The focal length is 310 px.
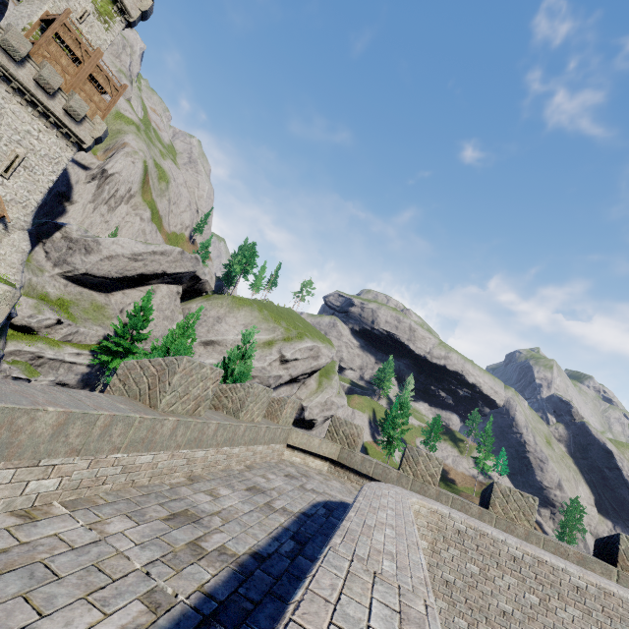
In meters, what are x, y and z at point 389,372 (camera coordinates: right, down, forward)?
(18.66, 14.51, 78.06)

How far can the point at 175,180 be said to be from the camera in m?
72.7

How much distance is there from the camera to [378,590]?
2383 millimetres

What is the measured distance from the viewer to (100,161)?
57.0m

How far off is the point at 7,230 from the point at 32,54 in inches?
565

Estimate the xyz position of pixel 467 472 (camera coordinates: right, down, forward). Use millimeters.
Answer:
(35443, 36583, 72938)

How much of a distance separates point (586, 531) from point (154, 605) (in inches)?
3583

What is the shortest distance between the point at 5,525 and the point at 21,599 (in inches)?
37.9

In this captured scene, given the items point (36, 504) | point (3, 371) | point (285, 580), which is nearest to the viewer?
point (36, 504)

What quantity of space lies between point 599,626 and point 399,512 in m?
4.99

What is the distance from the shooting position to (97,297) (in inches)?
1519

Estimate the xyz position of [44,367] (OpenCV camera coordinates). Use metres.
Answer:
(-26.16, 5.10, 30.50)

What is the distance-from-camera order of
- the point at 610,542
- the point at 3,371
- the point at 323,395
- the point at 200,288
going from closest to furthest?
the point at 610,542 < the point at 3,371 < the point at 200,288 < the point at 323,395

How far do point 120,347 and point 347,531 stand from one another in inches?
1388

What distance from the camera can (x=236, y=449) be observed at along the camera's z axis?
7527 millimetres

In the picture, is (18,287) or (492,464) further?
(492,464)

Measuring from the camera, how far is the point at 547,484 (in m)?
72.6

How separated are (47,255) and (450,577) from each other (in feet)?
150

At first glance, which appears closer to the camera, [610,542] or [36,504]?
[36,504]

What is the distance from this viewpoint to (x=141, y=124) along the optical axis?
69.4m

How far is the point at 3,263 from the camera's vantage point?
86.6 ft

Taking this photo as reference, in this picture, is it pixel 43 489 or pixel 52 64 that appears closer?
pixel 43 489

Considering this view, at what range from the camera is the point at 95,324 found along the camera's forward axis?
35.5 metres
